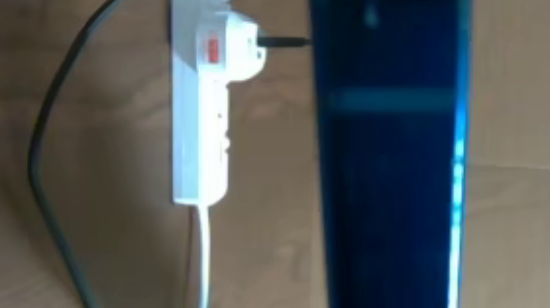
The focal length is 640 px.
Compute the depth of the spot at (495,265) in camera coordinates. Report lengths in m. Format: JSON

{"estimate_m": 0.880}

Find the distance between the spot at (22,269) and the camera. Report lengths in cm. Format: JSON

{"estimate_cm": 37.5}

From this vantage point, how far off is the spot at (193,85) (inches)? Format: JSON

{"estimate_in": 20.4}

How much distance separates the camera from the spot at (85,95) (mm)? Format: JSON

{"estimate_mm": 424}

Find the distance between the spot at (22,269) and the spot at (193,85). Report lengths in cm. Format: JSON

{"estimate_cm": 19.7}

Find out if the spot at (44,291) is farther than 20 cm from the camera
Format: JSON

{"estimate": true}

